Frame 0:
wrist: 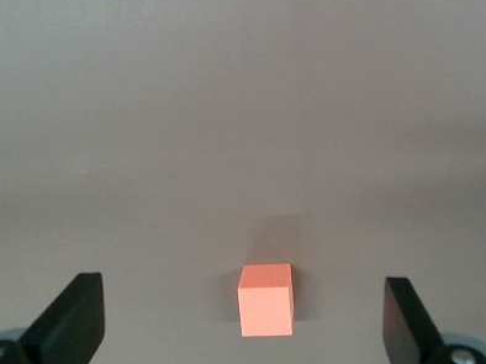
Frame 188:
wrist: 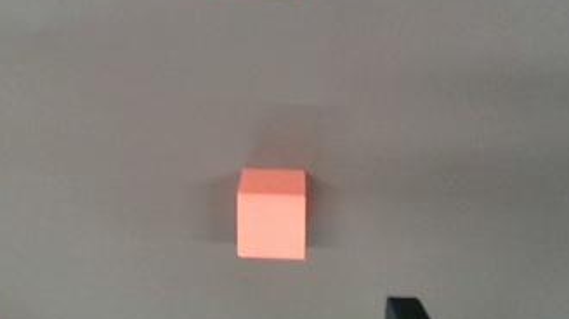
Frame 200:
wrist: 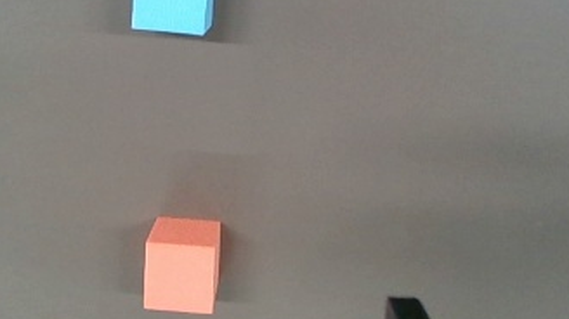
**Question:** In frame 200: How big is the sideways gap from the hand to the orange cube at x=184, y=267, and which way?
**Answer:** Left: 32 millimetres.

